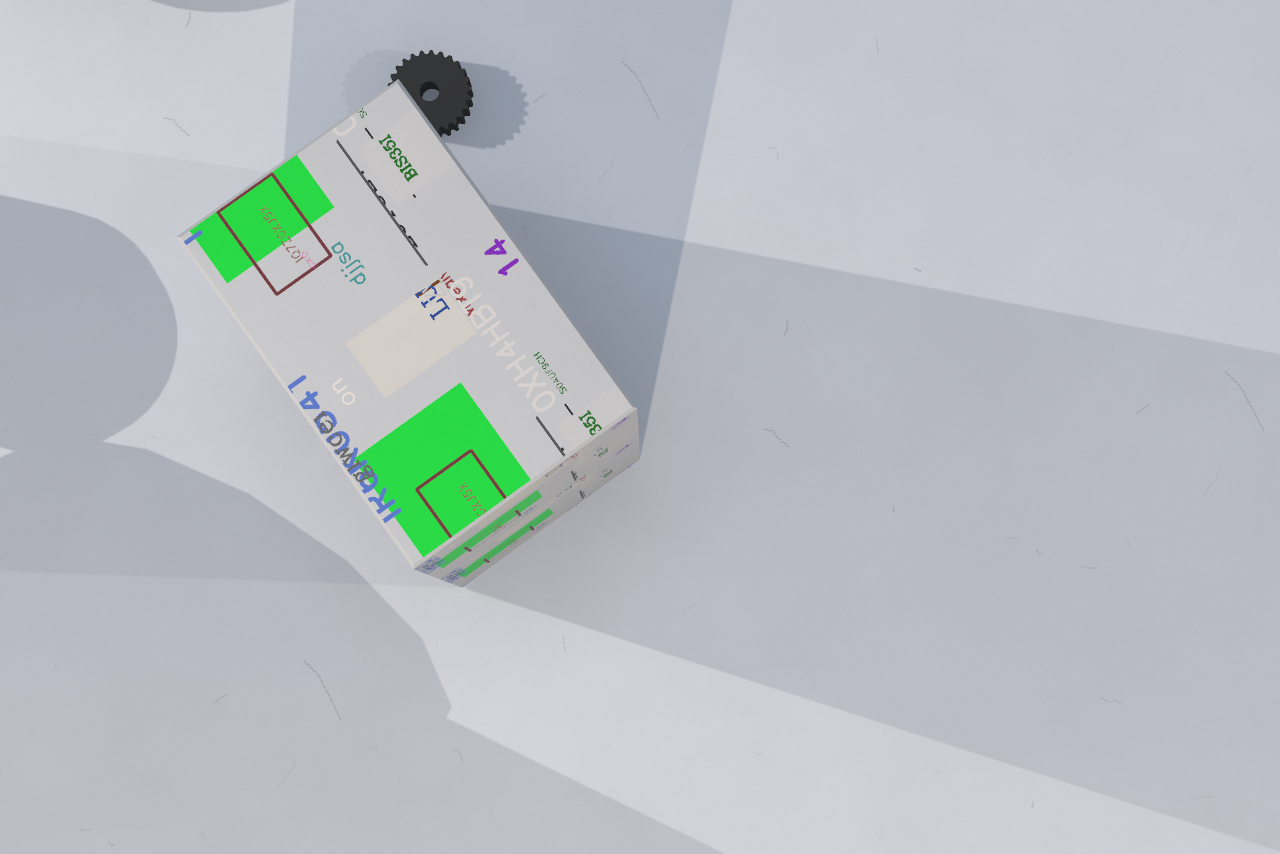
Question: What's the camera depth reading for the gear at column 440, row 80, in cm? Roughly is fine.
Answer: 77cm

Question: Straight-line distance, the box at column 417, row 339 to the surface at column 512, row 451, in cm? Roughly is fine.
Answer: 3cm

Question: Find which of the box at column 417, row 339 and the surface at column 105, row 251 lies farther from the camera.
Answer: The surface at column 105, row 251

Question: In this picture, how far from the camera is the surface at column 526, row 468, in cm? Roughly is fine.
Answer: 61cm

